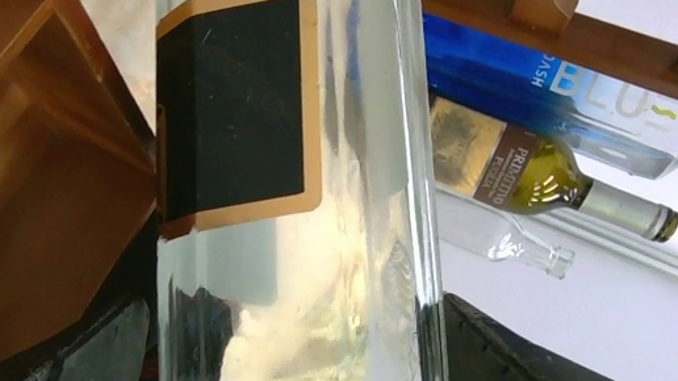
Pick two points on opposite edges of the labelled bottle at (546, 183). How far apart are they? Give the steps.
Actual size ≈ 6.0 cm
Endpoints: (536, 214), (562, 142)
Apparent size = √((562 - 536)² + (214 - 142)²) = 77 px
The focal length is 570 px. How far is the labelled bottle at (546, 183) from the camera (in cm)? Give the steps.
Distance = focal length · actual size / apparent size = 570 · 6.0 / 77 = 44.4 cm
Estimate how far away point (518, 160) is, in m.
0.44
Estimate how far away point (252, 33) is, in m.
0.12
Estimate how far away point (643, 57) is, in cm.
37.2
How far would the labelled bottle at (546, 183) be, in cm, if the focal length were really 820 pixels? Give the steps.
Distance = focal length · actual size / apparent size = 820 · 6.0 / 77 = 63.9 cm
